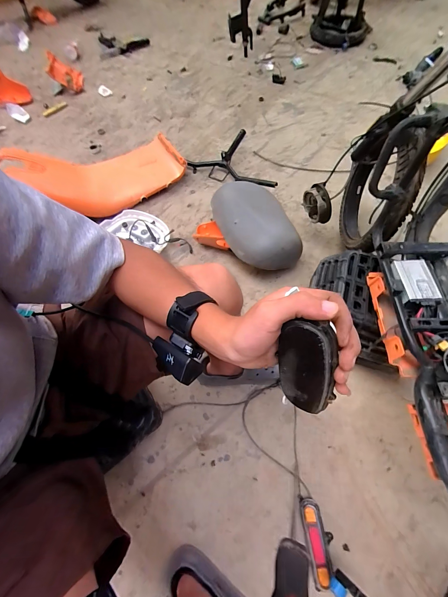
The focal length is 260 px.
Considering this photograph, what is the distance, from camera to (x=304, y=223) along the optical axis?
1.03 m

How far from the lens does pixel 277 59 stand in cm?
149.8

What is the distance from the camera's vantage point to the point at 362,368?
77.6 centimetres

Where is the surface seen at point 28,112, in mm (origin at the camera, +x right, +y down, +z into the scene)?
(-958, -913, 1276)

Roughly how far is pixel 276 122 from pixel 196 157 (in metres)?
0.46

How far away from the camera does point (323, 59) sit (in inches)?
61.12

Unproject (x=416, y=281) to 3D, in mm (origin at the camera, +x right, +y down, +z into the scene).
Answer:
(413, -36, 559)

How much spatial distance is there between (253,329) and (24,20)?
2566mm

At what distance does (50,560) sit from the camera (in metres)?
0.30

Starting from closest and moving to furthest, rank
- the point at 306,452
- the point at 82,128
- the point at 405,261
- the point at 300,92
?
1. the point at 405,261
2. the point at 306,452
3. the point at 82,128
4. the point at 300,92

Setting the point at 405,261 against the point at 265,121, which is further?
the point at 265,121

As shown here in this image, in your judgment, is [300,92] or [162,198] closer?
[162,198]

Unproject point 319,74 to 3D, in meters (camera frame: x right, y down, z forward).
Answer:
(0.550, -1.296, 1.503)

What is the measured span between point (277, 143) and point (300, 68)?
64.9 cm

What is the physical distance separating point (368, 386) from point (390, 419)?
96mm

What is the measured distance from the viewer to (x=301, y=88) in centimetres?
143.3

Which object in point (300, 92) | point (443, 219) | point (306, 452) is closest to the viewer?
point (306, 452)

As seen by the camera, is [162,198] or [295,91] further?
[295,91]

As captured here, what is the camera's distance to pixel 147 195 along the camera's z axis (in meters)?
1.05

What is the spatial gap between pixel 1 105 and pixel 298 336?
6.117 ft

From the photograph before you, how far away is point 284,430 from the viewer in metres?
0.71

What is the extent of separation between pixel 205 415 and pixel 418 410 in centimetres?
49.4

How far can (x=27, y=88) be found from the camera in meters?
1.41
